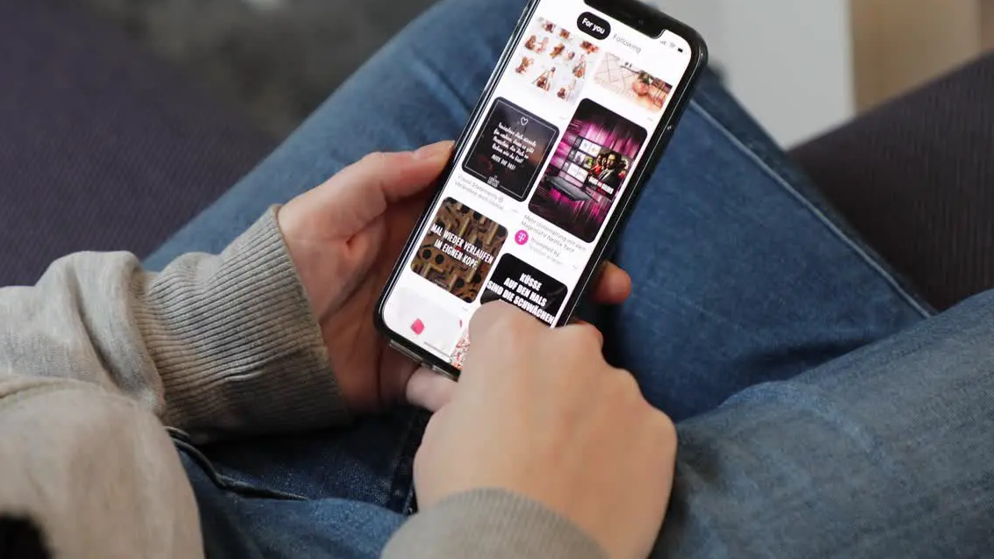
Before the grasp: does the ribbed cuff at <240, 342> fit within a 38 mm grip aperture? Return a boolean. false
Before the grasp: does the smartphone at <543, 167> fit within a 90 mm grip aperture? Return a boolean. true
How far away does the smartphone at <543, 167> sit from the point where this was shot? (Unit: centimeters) Approximately 57.0 cm.
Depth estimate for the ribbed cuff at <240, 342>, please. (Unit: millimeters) About 543 mm from the camera.
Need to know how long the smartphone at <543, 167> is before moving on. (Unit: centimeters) It measures roughly 14.6 cm.
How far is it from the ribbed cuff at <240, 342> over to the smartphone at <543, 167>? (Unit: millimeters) 121 mm or so.
